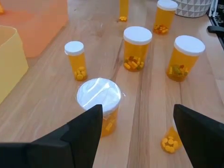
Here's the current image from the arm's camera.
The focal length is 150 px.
Seen from the hand camera, aiming at the small bottle at pixel (x=171, y=141) calls for a shift down.
Distance from the claw tips to the large-capped bottle at pixel (x=99, y=95) is estimated at 5.7 centimetres.
To line the gripper up with the small bottle at pixel (x=171, y=141), it needs to move 4.6 centimetres to the right.
